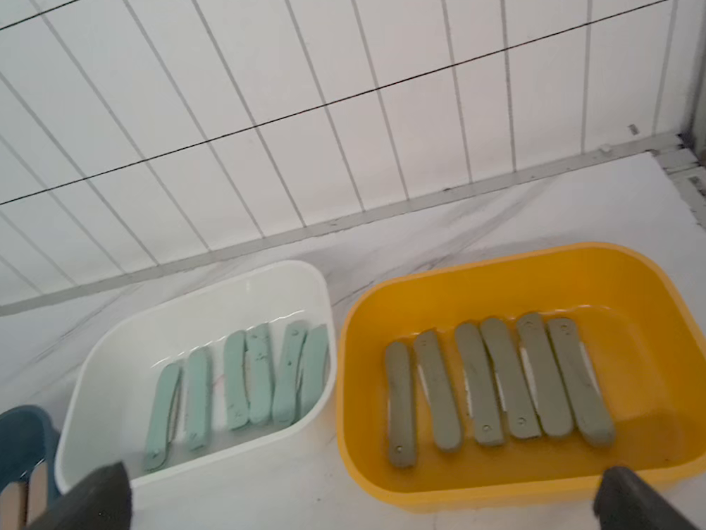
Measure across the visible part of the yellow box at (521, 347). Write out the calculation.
True size ≈ 16.6 cm
Endpoints: (506, 257), (549, 501)
Apparent size = √((549 - 506)² + (501 - 257)²) = 248 px
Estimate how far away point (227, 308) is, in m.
0.480
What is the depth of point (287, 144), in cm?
52.8
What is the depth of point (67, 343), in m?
0.573
